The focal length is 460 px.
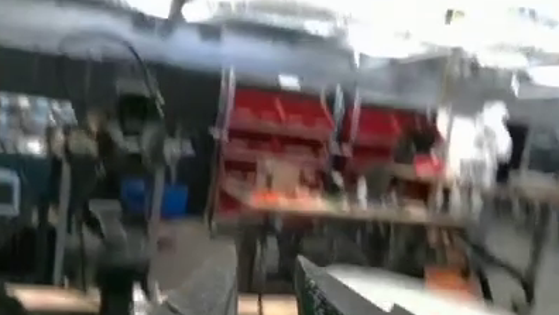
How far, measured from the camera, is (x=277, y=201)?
10.052ft

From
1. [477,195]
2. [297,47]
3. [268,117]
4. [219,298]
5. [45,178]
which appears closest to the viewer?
[219,298]

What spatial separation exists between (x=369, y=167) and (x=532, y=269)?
1345 mm

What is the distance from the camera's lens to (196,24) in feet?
14.867

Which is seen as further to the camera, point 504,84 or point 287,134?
point 504,84

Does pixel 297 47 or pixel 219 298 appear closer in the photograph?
pixel 219 298

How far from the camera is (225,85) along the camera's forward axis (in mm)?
3796

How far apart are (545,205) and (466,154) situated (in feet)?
2.612

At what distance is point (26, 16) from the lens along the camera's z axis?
398.1cm

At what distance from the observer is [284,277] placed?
9.287 ft

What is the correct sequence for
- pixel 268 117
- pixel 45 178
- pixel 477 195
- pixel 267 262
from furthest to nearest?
pixel 268 117 > pixel 477 195 > pixel 267 262 > pixel 45 178

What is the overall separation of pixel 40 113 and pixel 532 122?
188.83 inches

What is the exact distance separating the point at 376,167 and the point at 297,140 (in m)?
0.684

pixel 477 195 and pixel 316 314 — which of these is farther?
pixel 477 195

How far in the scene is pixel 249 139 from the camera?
3.869 m

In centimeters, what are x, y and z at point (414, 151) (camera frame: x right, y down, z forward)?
(117.7, -4.3, 429.5)

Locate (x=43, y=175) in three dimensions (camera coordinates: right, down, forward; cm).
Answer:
(-122.9, 9.2, 223.6)

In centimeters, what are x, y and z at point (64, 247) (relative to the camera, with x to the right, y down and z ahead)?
(-122.1, 51.1, 243.6)

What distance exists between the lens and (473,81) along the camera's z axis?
510.1 cm

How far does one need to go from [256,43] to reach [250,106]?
1.077 meters

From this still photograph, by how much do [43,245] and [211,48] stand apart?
107.21 inches

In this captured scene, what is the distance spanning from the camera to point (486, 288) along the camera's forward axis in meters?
3.237

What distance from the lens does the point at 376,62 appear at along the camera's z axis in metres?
4.939
